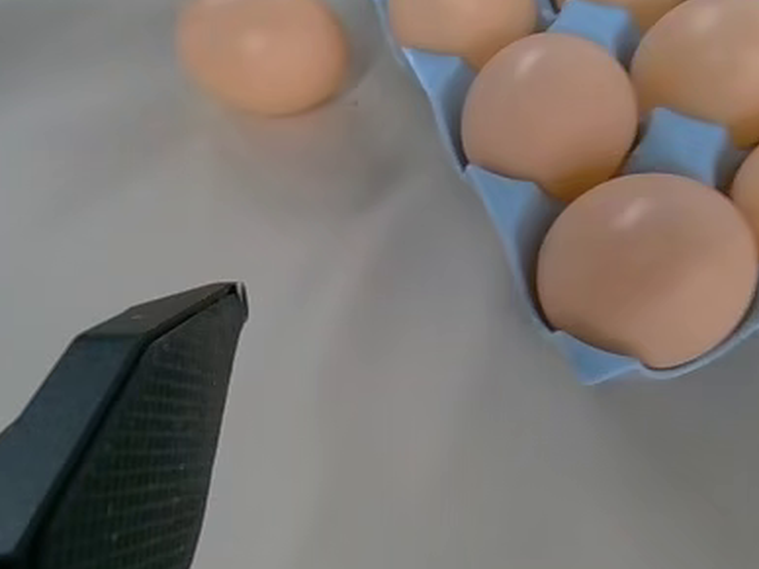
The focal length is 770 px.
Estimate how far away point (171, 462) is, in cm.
7.6
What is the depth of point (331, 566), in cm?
14.5
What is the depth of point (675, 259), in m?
0.150
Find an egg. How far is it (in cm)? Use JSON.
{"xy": [646, 264], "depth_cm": 15.0}
